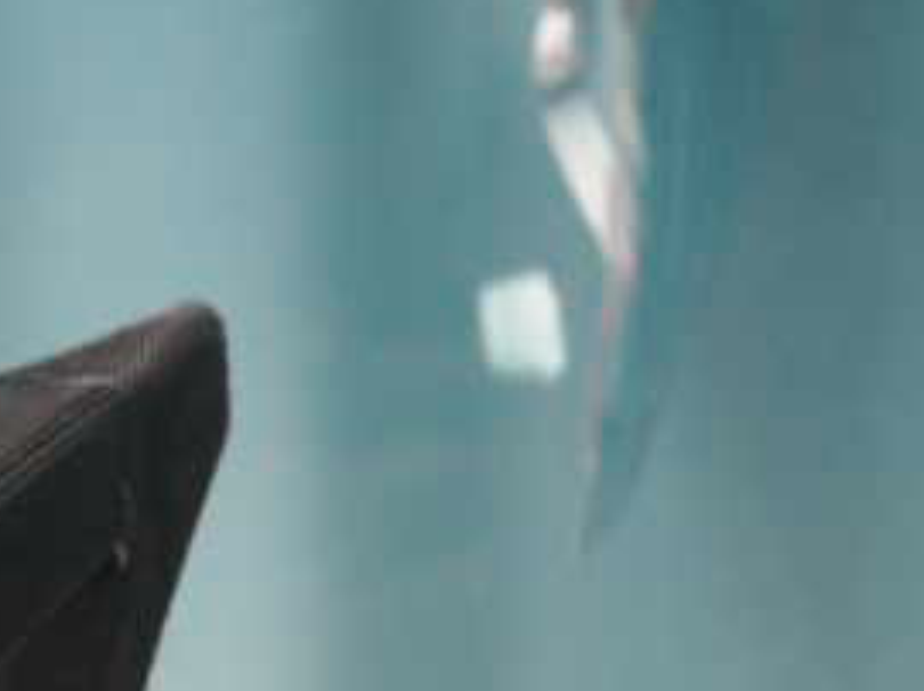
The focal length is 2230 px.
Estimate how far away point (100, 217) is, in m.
0.351
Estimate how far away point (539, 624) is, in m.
0.371
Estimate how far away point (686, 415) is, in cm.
36.5
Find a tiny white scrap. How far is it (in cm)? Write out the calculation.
Position in the image: (528, 323)
Opposite edges: (521, 275), (521, 377)
Span in pixels = 377 − 275 = 102 px
Actual span ≈ 1.7 cm
Distance from the camera = focal length × actual span / span in pixels = 2230 × 1.7 / 102 = 37.2 cm
